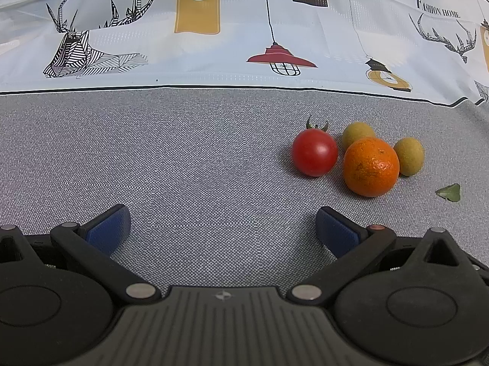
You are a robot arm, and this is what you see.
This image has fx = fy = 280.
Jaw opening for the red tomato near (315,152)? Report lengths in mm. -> 32 mm
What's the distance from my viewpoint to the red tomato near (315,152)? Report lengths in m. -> 0.171 m
